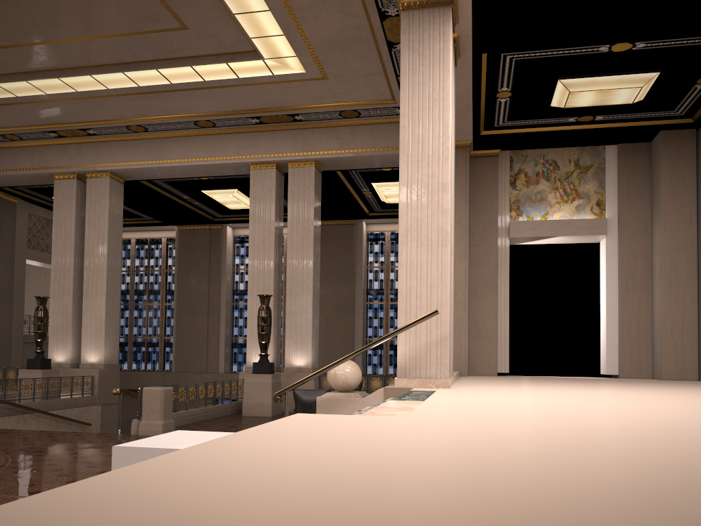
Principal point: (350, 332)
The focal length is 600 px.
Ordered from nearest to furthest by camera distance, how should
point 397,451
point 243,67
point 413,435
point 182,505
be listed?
point 182,505
point 397,451
point 413,435
point 243,67

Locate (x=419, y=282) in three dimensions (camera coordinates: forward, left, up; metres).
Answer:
(8.19, -0.94, 0.68)

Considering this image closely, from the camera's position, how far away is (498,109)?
40.7 feet

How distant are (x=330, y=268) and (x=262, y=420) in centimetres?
1015

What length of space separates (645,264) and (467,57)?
21.9 ft

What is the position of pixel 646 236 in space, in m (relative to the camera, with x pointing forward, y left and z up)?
(13.66, -6.70, 2.16)

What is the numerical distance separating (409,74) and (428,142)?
1.00 m

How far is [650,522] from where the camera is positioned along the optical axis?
4.92ft

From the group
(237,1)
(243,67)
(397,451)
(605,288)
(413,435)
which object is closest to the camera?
(397,451)

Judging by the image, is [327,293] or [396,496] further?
[327,293]

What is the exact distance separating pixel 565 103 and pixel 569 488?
11418 millimetres

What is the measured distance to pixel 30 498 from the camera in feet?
5.46

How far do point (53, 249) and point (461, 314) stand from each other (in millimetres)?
11338

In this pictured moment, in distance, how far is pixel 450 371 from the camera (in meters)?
8.42

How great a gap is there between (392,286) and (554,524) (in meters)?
20.9

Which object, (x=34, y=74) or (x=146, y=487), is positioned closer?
(x=146, y=487)

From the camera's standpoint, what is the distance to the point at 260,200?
1557 cm

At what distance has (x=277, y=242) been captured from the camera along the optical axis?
15.7 metres

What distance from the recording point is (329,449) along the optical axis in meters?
2.61

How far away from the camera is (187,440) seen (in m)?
3.91

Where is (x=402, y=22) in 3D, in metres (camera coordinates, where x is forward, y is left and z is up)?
(8.39, -0.73, 4.30)

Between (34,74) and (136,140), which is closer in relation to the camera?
(34,74)

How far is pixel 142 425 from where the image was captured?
1016 centimetres
